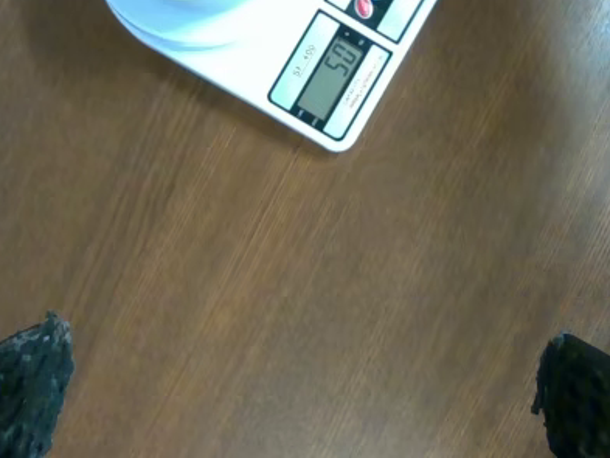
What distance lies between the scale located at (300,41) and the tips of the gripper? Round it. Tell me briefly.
Distance from the claw tips to the scale located at (300,41) is estimated at 26 cm.
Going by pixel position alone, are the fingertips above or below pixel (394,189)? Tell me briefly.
The fingertips appear below pixel (394,189) in the photo.
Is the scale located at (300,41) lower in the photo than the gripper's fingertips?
No.
